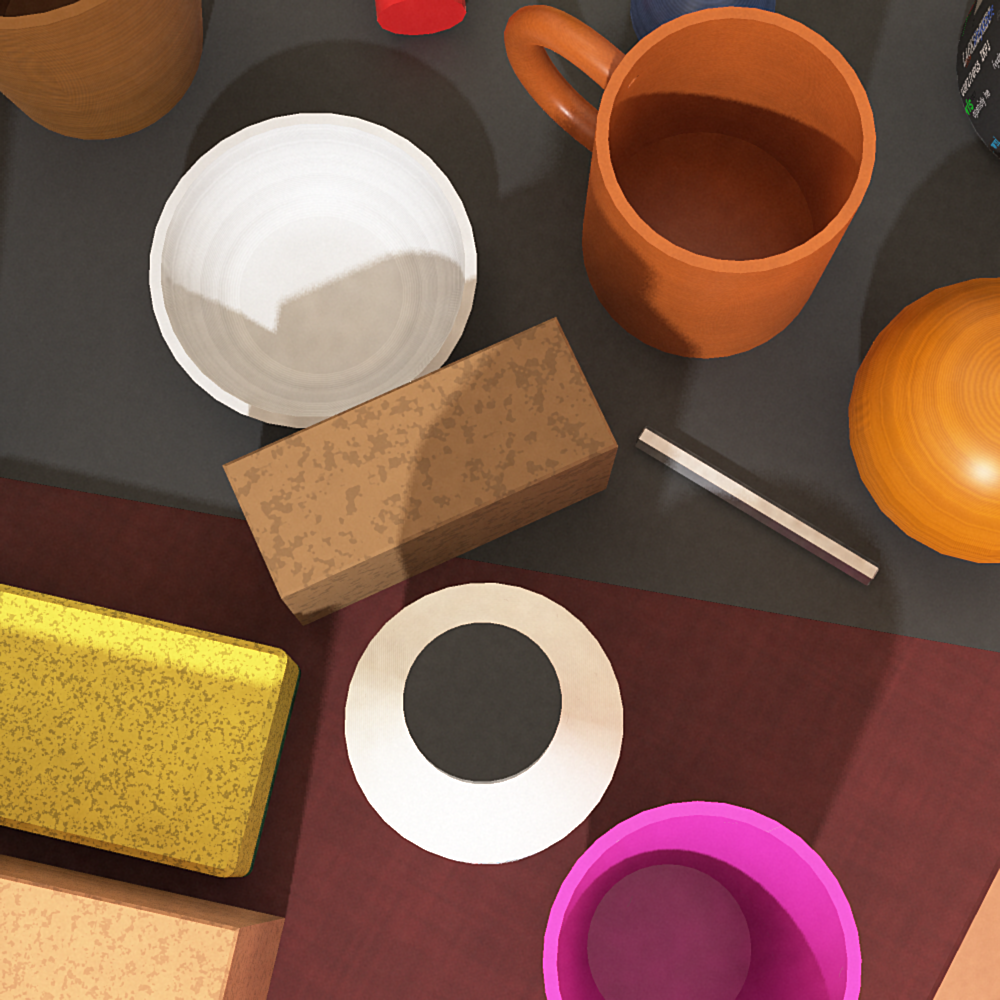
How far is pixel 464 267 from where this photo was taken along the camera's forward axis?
21.09 inches

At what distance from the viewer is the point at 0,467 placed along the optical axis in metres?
0.55

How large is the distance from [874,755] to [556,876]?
0.09 metres

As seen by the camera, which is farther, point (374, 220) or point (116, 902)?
point (374, 220)

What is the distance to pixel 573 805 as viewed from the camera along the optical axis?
1.374 ft

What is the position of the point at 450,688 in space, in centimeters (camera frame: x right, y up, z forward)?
(-0.9, -3.5, 38.1)

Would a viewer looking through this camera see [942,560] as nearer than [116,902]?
No

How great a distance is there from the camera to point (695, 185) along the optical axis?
56.5 centimetres

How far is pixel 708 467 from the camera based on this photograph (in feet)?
1.80

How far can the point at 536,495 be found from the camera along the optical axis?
0.51 metres

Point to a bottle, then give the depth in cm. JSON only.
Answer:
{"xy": [484, 722], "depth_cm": 37.9}

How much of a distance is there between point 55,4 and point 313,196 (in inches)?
3.72

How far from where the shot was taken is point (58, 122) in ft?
1.82

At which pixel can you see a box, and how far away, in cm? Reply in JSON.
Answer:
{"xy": [425, 472], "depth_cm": 49.5}

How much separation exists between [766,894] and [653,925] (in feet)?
0.14

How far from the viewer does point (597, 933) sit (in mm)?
528

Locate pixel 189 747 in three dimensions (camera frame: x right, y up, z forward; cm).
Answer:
(-7.7, -6.1, 50.1)

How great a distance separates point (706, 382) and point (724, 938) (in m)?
0.15

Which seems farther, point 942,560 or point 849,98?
point 942,560
